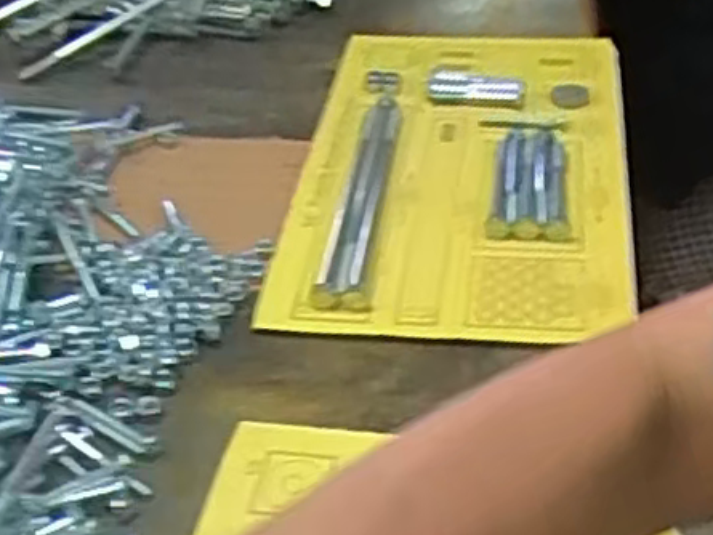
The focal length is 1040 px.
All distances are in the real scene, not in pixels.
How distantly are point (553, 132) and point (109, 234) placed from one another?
307mm

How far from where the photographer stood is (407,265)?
2.008 feet

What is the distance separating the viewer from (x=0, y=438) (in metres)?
0.510

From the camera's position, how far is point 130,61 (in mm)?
823

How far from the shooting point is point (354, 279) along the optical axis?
605 millimetres

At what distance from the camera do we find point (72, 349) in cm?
56.3

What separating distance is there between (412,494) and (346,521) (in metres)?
0.022

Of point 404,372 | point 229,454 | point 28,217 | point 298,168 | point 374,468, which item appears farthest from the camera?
point 298,168

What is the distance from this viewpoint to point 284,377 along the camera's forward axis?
55.9 centimetres

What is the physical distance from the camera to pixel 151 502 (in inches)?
19.43

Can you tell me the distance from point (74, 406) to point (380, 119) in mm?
318

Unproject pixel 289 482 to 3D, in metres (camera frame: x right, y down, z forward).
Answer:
(-0.032, 0.104, 0.498)

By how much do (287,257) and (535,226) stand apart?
0.151m

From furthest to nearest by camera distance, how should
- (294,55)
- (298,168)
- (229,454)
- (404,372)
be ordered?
(294,55) → (298,168) → (404,372) → (229,454)

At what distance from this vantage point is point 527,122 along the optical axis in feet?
2.433

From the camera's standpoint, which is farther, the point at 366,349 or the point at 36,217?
the point at 36,217

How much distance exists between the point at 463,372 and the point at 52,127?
35.0cm

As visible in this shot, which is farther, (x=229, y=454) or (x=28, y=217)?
(x=28, y=217)

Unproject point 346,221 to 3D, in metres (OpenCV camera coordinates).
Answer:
(-0.006, -0.027, 0.625)

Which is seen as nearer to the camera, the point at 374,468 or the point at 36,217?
the point at 374,468

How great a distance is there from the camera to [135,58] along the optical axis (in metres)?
0.826

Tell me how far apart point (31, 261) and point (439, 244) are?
24.3 cm

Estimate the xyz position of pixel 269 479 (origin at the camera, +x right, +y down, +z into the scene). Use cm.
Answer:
(-4.1, 10.2, 49.6)
